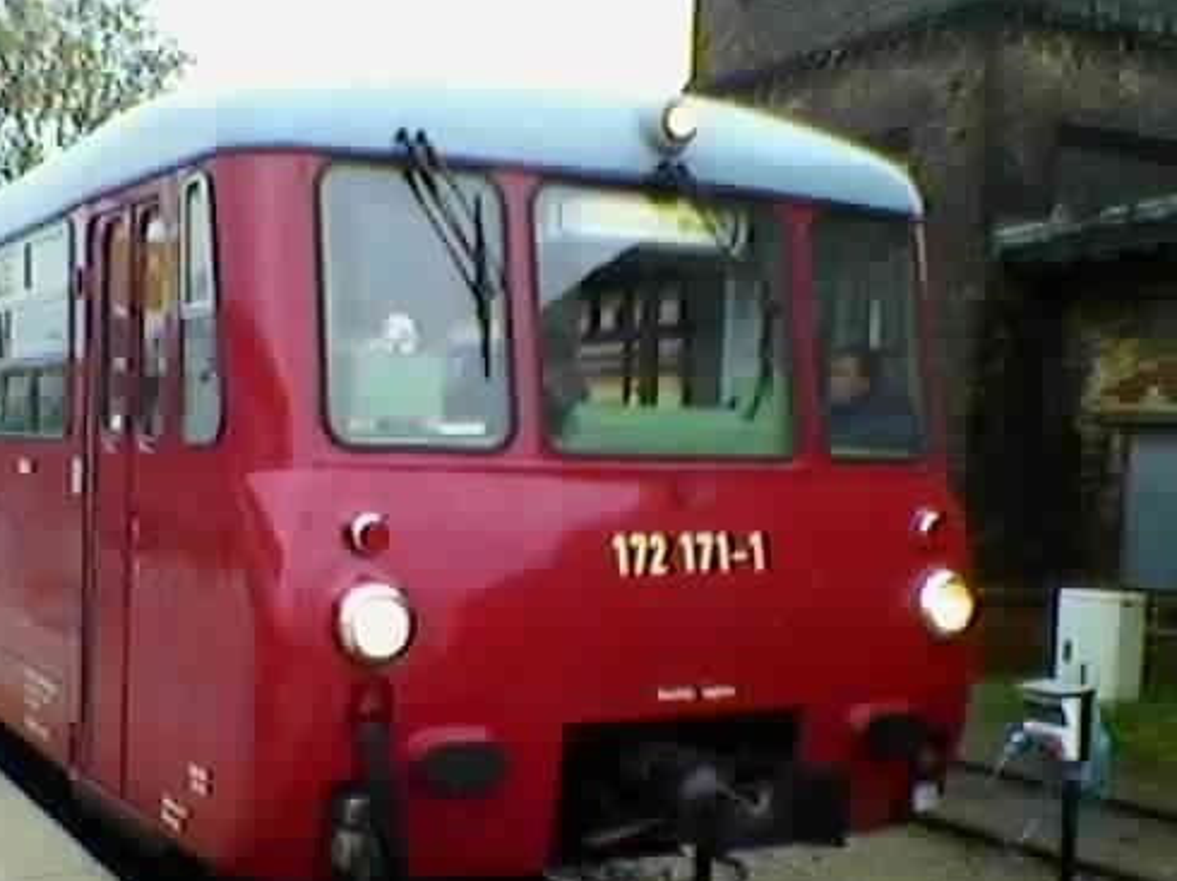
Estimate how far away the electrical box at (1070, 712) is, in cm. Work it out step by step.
Edges: (1064, 681), (1064, 762)
Physical size ≈ 30.0 cm
Size in the image = 762 − 681 = 81 px
Focal length ≈ 1680 px
Depth = focal length × physical size / size in the image = 1680 × 30.0 / 81 = 622.2 cm
